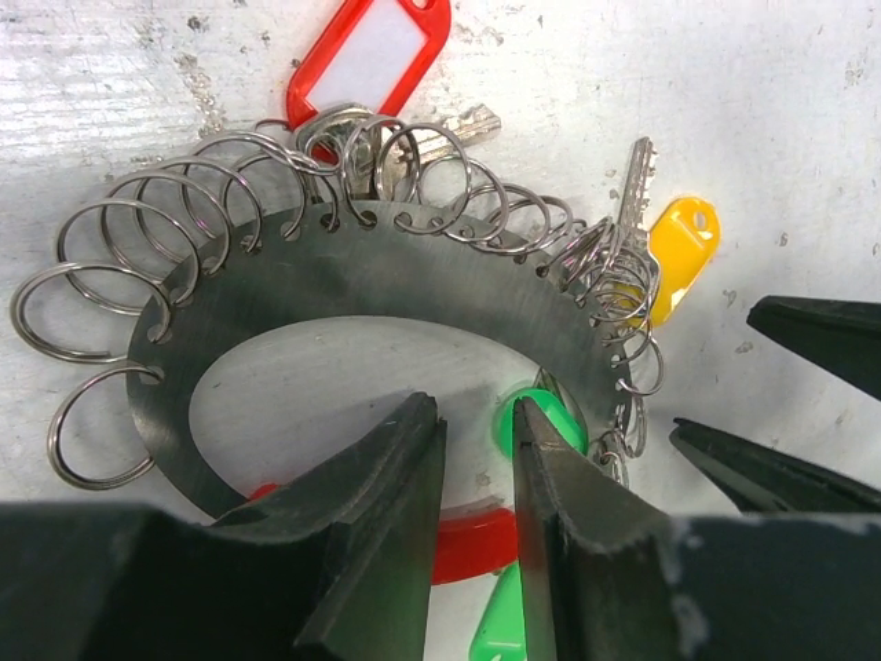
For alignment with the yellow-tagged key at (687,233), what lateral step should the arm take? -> Right by 6.7 centimeters.
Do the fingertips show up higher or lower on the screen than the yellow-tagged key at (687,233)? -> Lower.
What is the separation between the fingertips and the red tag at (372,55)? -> 8.3 centimeters.
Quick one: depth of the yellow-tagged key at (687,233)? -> 19.0 centimeters.
